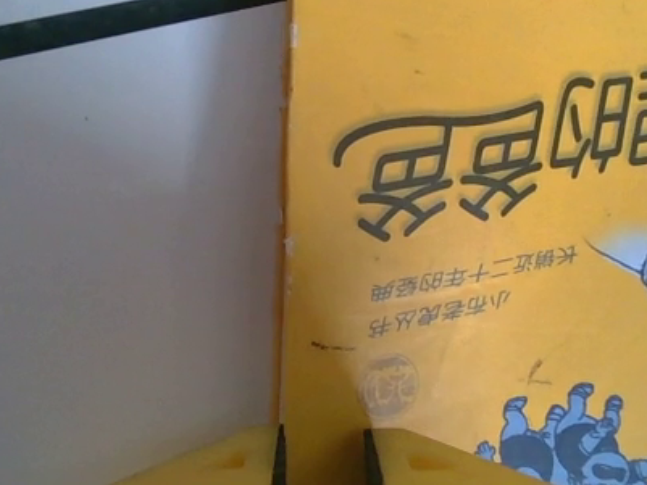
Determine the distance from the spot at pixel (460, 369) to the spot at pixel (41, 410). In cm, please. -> 6.7
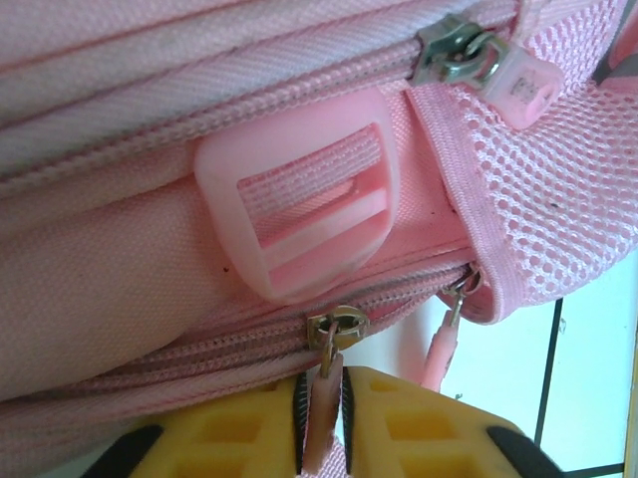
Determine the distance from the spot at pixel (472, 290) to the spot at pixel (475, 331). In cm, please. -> 3.6
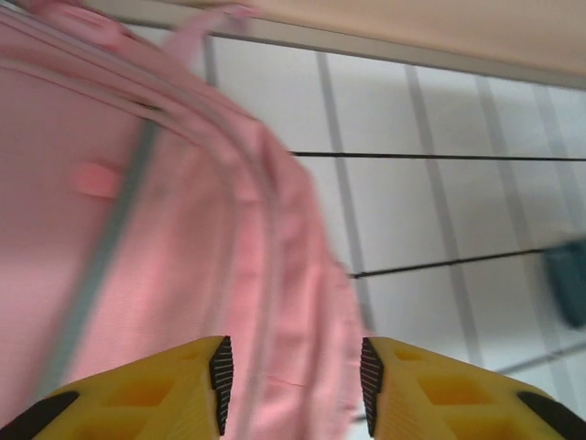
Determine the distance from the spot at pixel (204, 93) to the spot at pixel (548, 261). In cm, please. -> 36.3
